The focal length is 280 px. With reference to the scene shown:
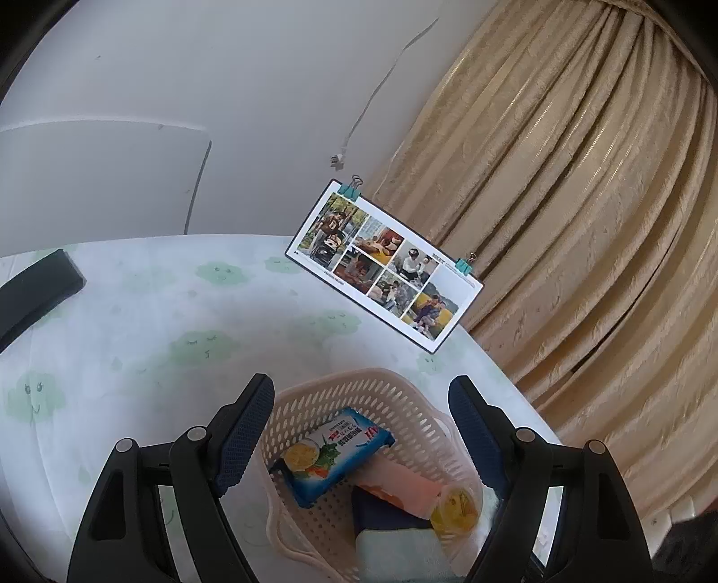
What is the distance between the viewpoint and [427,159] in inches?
37.03

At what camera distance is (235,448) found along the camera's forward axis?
72mm

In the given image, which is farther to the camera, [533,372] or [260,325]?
[533,372]

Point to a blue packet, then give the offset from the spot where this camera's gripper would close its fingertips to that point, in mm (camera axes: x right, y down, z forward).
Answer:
[337,453], offset (-17, 76, 52)

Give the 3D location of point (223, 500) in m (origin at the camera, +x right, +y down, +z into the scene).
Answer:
(-0.098, 0.141, 0.143)

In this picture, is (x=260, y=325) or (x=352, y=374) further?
(x=260, y=325)

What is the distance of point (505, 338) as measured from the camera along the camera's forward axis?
873mm

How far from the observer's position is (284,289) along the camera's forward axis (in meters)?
0.360

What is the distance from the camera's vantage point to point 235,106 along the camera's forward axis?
55.0 centimetres

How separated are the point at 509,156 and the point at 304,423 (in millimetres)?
935

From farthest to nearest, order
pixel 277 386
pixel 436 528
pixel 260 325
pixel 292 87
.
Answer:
pixel 292 87, pixel 260 325, pixel 277 386, pixel 436 528

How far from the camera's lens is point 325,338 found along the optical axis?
33.5 cm

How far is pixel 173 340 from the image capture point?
21.3 cm

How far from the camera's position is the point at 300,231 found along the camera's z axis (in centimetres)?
41.2

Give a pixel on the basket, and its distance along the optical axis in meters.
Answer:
(359, 385), 0.226 meters

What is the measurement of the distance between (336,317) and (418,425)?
0.631ft

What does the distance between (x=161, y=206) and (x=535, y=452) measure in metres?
0.886

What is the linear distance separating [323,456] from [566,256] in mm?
860

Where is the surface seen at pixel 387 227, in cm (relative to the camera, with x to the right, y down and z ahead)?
(4.1, -11.4, 40.0)
